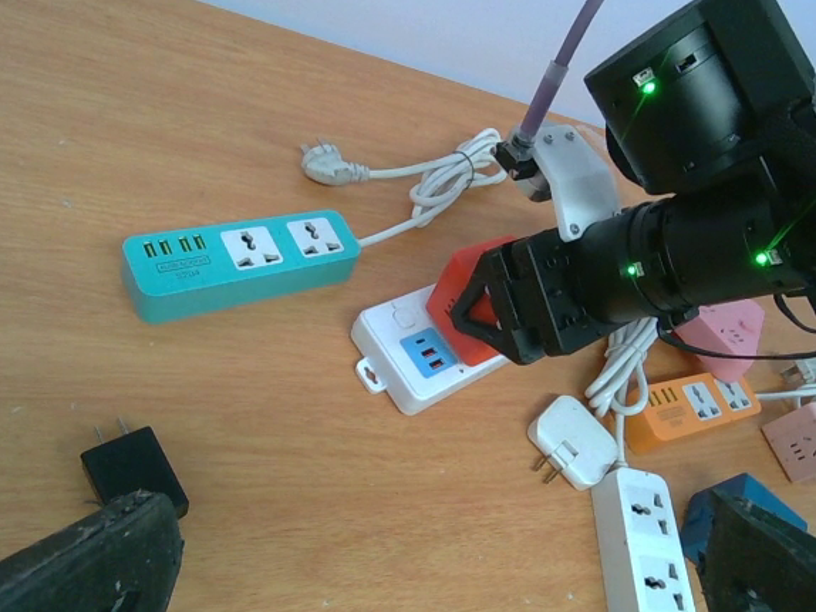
Question: Listing the teal USB socket @ (x=186, y=272) and the plug @ (x=572, y=440) by position from left to right, someone accidentally reversed the order. Which ended up last, the plug @ (x=572, y=440) or the teal USB socket @ (x=186, y=272)?
Answer: the teal USB socket

Question: Taking x as the pixel column, increasing rightward, which object would argmin over x return: the teal USB socket @ (x=186, y=272) or the plug @ (x=572, y=440)?
Answer: the teal USB socket

Question: If you crop this photo a little at a time from the bottom edge, which of the teal USB socket @ (x=186, y=272) or the plug @ (x=572, y=440) gets cut off first?
Answer: the plug

